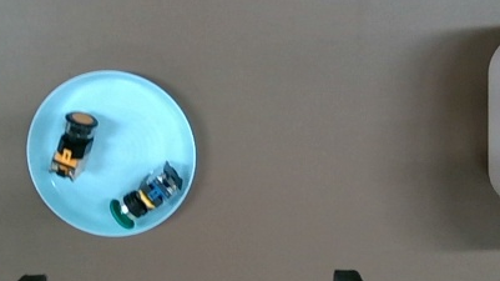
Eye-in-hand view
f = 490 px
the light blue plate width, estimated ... 185 mm.
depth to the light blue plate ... 540 mm.
